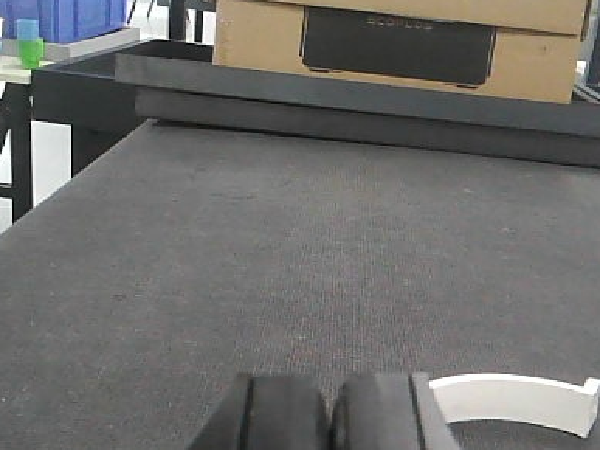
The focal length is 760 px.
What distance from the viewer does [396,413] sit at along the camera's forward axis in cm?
9.7

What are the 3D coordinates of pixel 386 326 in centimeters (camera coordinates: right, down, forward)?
(5.9, 6.8, 51.5)

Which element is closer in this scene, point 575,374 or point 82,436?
point 82,436

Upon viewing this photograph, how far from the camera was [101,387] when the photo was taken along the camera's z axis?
0.42 m

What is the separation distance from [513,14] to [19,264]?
67.6 cm

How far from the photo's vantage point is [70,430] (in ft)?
1.26

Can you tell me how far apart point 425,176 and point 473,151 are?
0.15 metres

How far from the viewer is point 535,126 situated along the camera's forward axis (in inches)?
37.96

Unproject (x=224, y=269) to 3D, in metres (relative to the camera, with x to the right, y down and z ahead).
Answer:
(-0.057, 0.033, 0.580)

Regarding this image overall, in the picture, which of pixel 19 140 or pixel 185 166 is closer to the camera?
pixel 185 166

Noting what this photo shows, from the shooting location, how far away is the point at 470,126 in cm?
97.8

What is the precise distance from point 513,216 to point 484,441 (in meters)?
0.40

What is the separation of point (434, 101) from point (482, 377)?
0.60 metres

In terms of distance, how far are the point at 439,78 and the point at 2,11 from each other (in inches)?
39.72

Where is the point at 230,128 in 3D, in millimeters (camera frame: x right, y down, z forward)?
(-91, -127, 1001)

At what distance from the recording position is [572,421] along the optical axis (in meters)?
0.41

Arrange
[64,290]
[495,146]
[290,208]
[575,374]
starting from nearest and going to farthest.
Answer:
1. [575,374]
2. [64,290]
3. [290,208]
4. [495,146]

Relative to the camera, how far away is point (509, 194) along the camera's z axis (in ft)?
2.74

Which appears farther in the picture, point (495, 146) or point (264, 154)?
point (495, 146)

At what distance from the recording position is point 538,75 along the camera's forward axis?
3.193 feet

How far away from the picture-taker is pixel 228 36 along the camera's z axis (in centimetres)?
97.9

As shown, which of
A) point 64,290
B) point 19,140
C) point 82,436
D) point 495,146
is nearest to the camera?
point 82,436

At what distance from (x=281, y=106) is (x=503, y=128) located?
28.5 centimetres
